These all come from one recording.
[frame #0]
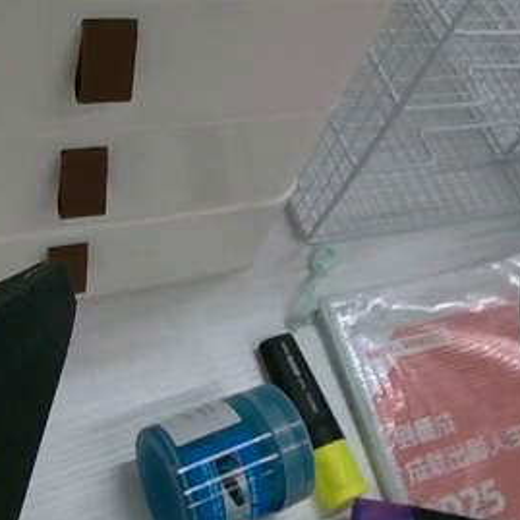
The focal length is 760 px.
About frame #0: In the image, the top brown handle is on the left.
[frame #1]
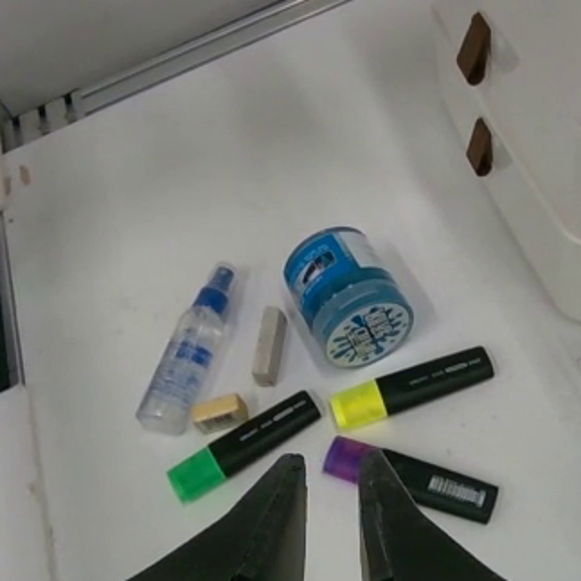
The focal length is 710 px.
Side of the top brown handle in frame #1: right.
